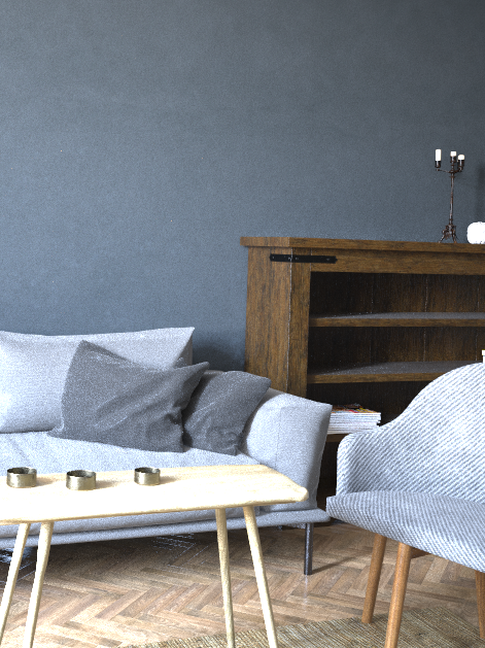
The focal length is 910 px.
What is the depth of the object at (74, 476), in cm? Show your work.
Edges: (5, 478), (160, 478)
Physical size ≈ 36.8 cm
Size in pixels = 160 − 5 = 155 px
Depth = focal length × physical size / size in pixels = 910 × 36.8 / 155 = 216.1 cm
